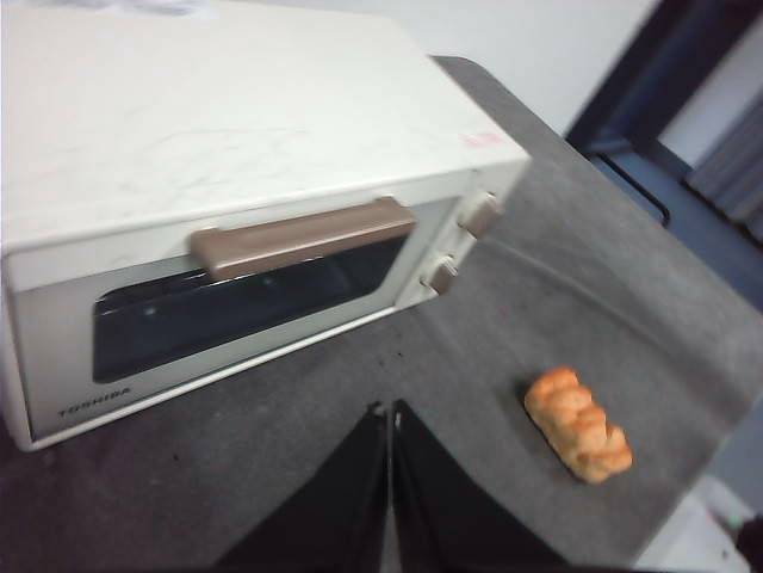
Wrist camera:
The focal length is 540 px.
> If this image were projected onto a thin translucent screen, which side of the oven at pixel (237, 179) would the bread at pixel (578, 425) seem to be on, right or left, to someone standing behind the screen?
Left
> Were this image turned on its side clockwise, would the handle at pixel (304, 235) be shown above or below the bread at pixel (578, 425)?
Above
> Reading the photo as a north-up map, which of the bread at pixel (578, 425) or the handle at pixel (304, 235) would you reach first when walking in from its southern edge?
The bread
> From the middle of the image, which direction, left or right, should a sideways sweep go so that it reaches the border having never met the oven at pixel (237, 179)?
Right
